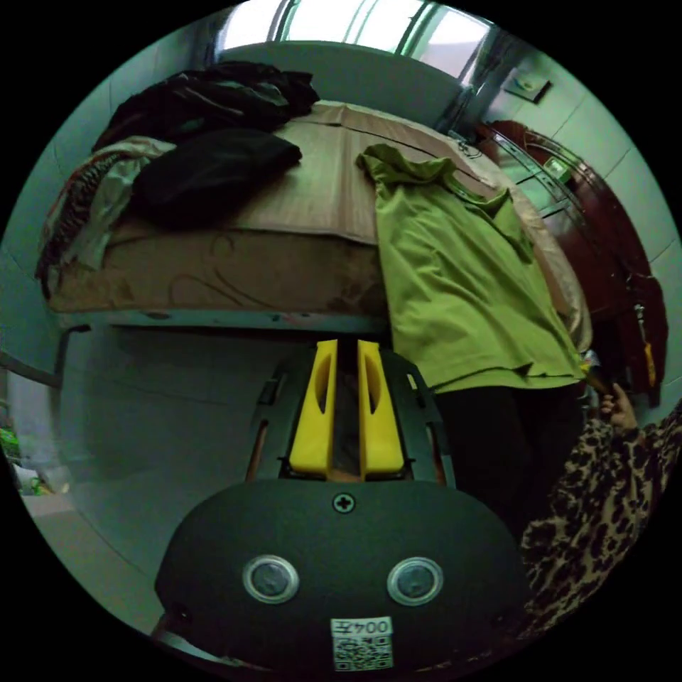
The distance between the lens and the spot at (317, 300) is 41.9 cm.
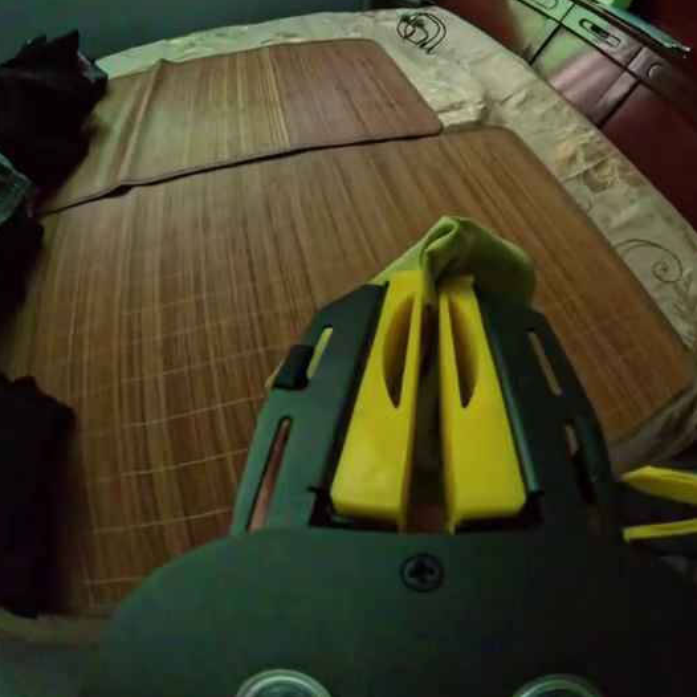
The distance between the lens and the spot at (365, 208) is 81.7 cm.
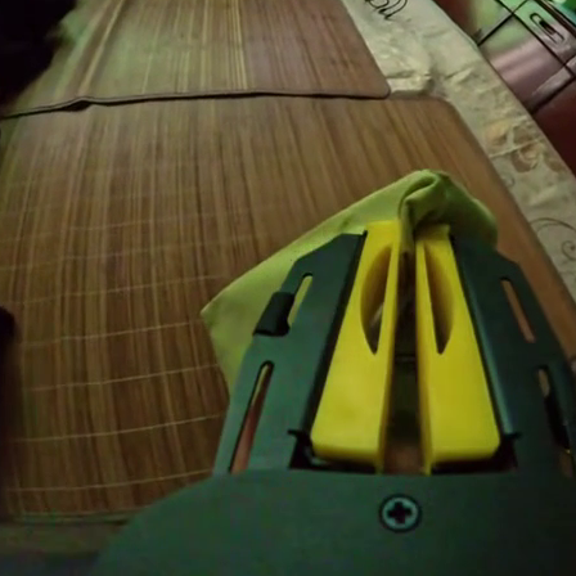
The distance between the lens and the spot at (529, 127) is 93.0 cm.
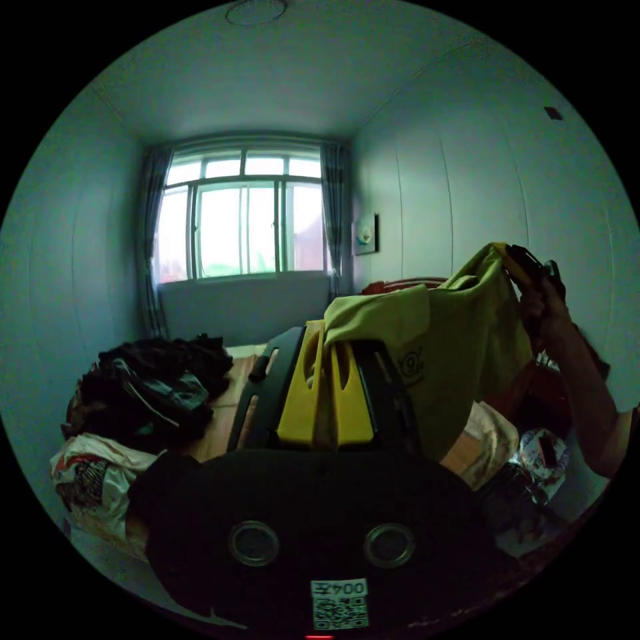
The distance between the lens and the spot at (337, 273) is 335.9 cm.
